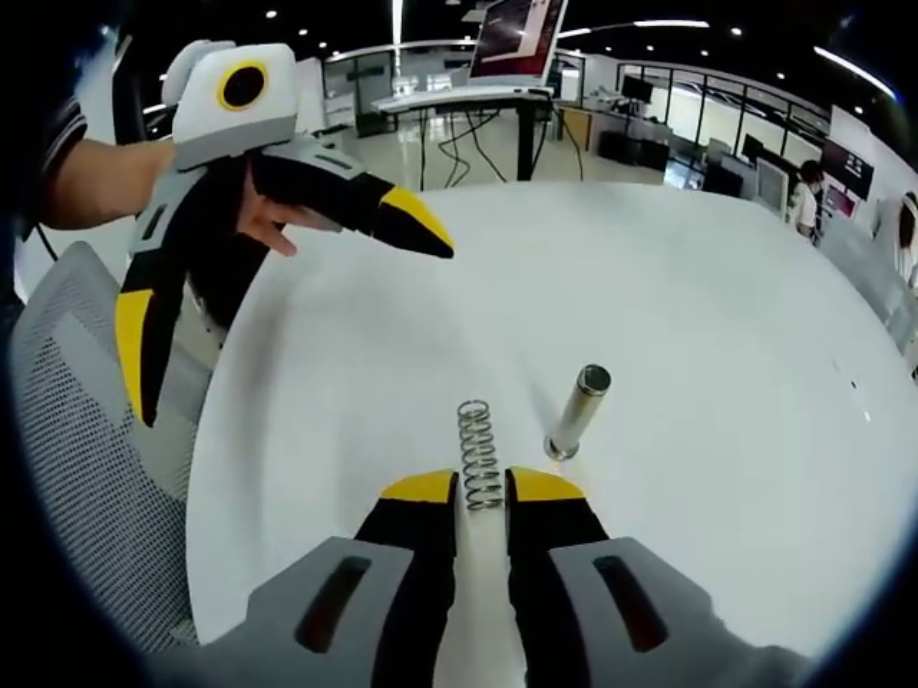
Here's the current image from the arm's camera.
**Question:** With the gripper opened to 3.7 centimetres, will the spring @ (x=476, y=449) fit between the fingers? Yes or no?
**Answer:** yes

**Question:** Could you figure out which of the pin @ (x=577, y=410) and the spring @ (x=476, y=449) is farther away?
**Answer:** the spring

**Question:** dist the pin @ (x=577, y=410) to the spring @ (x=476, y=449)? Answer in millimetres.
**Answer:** 52 millimetres

